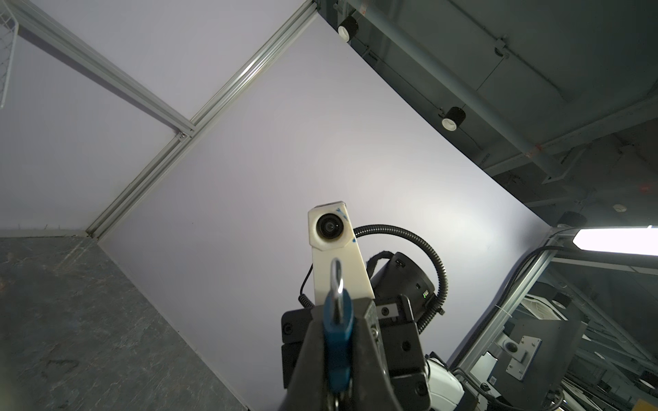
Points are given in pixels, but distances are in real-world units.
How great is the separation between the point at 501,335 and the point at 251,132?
37.17 inches

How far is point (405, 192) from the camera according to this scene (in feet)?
2.38

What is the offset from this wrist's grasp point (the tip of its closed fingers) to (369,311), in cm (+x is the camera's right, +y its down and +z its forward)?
(2.5, 1.6, 5.7)

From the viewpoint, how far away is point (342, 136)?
2.420 feet

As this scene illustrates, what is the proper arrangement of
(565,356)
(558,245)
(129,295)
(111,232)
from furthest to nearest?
(111,232), (558,245), (129,295), (565,356)

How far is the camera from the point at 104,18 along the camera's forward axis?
0.40 meters

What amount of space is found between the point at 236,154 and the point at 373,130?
439 mm

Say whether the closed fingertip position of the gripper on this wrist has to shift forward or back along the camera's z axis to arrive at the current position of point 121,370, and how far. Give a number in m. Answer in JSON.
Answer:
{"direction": "forward", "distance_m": 0.349}

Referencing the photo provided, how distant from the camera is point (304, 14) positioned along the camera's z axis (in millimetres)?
748

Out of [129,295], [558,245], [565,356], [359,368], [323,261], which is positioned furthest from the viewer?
[558,245]

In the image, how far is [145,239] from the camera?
0.68m

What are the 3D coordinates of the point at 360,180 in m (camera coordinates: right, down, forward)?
(0.086, -0.065, 0.724)

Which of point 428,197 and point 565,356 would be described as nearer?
point 565,356

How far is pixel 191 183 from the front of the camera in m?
0.70

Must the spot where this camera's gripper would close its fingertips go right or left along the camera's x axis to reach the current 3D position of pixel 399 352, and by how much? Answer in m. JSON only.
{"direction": "right", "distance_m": 0.050}

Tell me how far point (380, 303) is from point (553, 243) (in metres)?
0.73

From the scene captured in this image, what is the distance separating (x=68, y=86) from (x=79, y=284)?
38.8 cm

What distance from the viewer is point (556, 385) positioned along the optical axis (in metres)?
0.48

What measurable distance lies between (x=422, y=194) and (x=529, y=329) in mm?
445

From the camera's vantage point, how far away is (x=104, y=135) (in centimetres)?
53.7

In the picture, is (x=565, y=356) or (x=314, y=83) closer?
(x=565, y=356)

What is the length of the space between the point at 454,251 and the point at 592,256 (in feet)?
1.05

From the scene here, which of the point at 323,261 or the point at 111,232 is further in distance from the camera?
the point at 111,232

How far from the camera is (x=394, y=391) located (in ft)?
0.49

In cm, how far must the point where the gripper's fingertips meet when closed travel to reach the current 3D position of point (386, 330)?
9.8

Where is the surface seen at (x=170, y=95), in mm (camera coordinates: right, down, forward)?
(-414, -255, 585)

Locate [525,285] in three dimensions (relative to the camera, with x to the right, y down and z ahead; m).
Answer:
(0.538, 0.217, 0.646)
